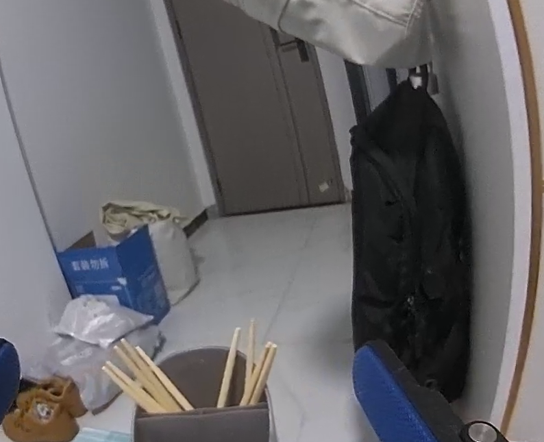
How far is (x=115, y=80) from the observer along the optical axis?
191.6cm

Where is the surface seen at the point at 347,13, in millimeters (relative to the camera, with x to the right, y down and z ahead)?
(80, -198, 372)

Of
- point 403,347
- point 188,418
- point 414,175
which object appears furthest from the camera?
point 403,347

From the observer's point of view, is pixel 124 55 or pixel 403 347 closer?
pixel 403 347

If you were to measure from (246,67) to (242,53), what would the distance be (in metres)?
0.09

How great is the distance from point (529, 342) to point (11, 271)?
140.1 centimetres

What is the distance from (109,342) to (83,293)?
1.040ft

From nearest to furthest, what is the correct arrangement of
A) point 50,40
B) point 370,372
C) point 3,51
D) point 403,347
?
point 370,372 < point 403,347 < point 3,51 < point 50,40

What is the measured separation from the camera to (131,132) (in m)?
2.01

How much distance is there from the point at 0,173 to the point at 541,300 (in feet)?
4.76

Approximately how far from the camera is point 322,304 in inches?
59.01

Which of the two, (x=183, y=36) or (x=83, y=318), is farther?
(x=183, y=36)

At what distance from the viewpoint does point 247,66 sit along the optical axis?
2.43 m

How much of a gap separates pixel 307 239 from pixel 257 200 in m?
0.70

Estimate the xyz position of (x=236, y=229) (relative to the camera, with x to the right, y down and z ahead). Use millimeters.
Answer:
(-212, 49, 2495)

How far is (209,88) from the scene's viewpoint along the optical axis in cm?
253.0

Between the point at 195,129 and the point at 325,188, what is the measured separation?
2.927ft

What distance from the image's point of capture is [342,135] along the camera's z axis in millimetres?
2458

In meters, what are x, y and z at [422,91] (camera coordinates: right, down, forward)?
(0.185, -0.152, 0.470)

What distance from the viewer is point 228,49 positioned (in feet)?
7.93

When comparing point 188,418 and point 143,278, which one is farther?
point 143,278

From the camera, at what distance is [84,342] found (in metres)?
1.25

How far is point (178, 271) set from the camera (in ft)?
5.59
